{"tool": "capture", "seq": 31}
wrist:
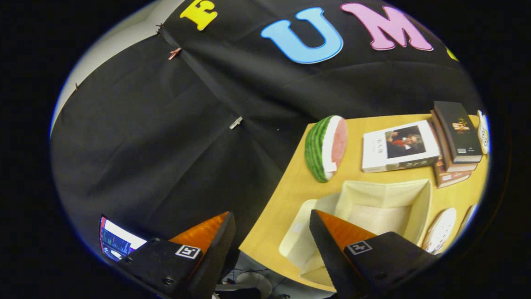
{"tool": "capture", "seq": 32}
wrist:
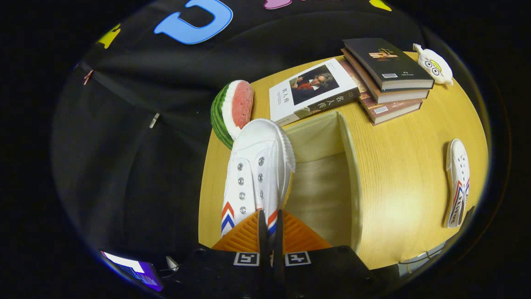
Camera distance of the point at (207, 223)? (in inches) 19.9 inches.
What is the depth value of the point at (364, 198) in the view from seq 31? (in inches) 12.0 inches.
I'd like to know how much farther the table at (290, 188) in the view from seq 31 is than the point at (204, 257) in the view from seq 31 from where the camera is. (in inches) 22.5 inches.
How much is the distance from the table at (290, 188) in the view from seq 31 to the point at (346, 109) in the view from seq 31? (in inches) 22.3 inches.
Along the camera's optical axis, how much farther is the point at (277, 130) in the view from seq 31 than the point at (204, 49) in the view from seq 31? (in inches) 15.9 inches.
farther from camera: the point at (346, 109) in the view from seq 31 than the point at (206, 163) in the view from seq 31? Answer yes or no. No.
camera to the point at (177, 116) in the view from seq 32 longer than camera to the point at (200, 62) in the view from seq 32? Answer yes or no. Yes.
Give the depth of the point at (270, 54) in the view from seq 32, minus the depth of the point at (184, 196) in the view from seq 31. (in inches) -6.6 inches.
